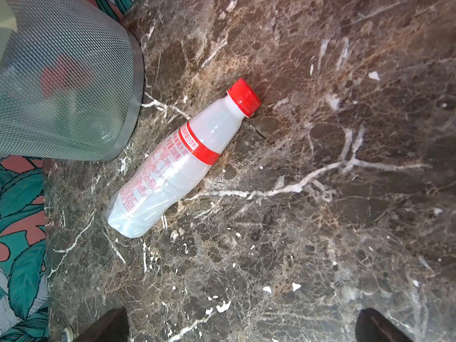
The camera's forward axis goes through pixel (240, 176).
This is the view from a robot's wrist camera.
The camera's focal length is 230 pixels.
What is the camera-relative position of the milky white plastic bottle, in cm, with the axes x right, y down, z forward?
-6.4, -1.6, 22.2
